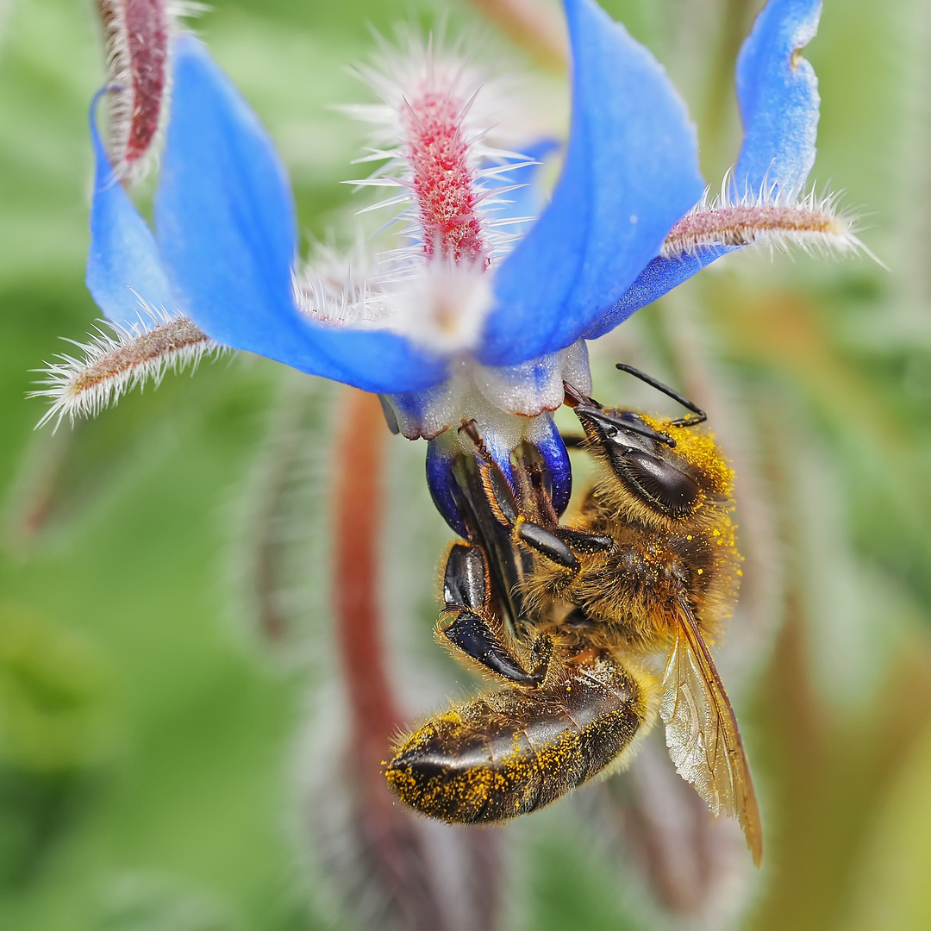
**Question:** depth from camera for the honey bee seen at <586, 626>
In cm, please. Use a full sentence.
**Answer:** The honey bee seen at <586, 626> lies at roughly 6.0 centimeters from the camera.

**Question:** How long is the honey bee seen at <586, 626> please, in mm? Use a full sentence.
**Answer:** Tip to tip, the honey bee seen at <586, 626> measures about 13 millimeters.

